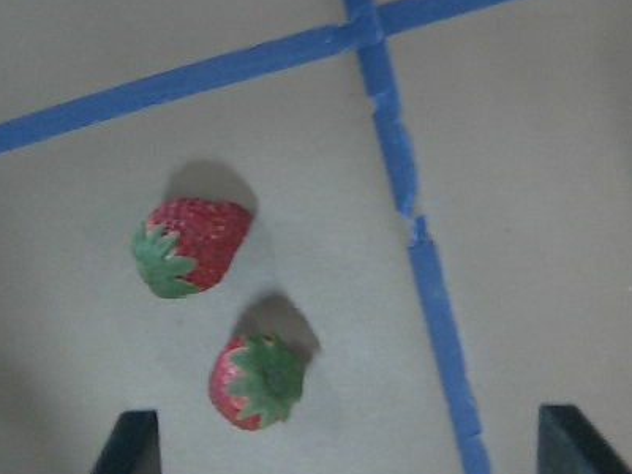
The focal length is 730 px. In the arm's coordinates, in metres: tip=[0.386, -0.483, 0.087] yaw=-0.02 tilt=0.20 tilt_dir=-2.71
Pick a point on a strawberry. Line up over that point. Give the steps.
Strawberry: at (187, 240)
Going straight down, the gripper lands at: (377, 287)
Gap right in the picture ≈ -0.058 m
Gap up in the picture ≈ 0.023 m
Picture right, in the arm's axes = (cos(yaw), sin(yaw)) = (cos(-0.02), sin(-0.02)) = (1.000, -0.020)
Picture up, in the arm's axes = (-sin(yaw), cos(yaw)) = (0.020, 1.000)
Move = gap right · picture right + gap up · picture up = -0.058 · (1.000, -0.020) + 0.023 · (0.020, 1.000) = (-0.058, 0.024) m
Goal = tip + move = (0.386, -0.483) + (-0.058, 0.024) = (0.328, -0.459) m
Length of the move = √((-0.058)² + 0.024²) = 0.063 m
Lined up before moving (within 0.02 m)? 0.063 ≥ 0.02, so no
